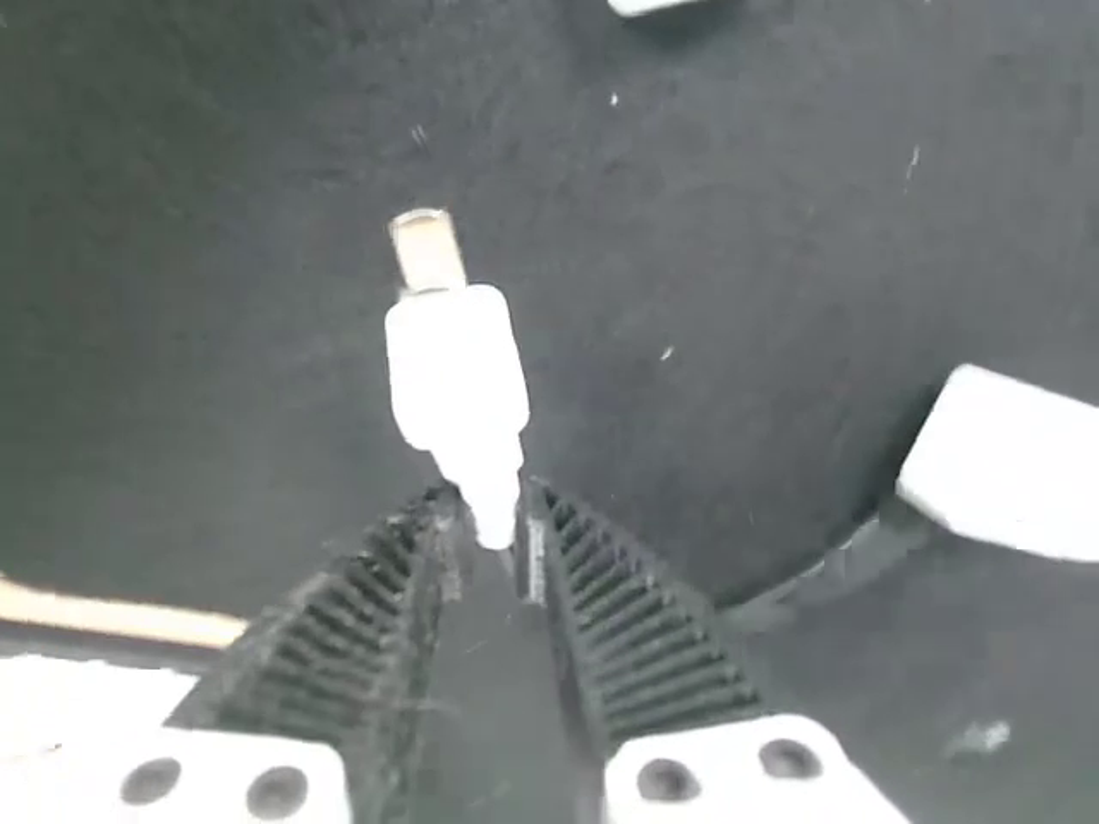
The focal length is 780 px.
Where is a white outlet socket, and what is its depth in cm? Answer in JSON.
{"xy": [1015, 466], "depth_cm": 16.6}
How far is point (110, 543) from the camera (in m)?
0.171
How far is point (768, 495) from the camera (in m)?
0.180
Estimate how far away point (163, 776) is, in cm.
7.5
